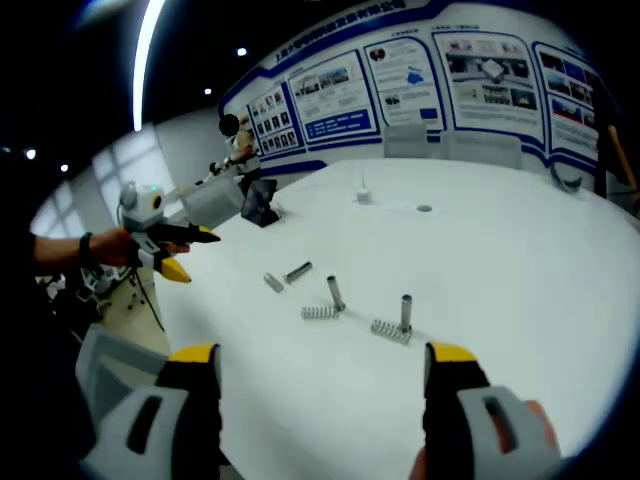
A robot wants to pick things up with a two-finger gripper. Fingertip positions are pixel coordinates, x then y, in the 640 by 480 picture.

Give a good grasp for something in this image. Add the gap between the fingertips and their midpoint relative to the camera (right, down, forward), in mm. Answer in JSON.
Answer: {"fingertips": [[326, 304], [342, 285]], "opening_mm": 38, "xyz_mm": [16, 63, 278]}

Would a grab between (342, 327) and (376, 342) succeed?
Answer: No

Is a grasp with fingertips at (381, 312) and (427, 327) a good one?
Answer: Yes

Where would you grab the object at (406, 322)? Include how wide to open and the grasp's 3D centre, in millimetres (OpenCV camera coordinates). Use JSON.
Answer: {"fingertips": [[391, 320], [416, 306]], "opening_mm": 35, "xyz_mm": [93, 76, 221]}

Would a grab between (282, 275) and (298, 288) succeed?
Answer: Yes

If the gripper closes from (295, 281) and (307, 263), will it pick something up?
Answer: No

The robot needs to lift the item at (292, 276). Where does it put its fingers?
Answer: [[292, 268], [311, 275]]

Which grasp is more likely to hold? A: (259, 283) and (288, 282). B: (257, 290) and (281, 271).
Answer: B

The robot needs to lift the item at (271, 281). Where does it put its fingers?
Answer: [[260, 293], [285, 272]]

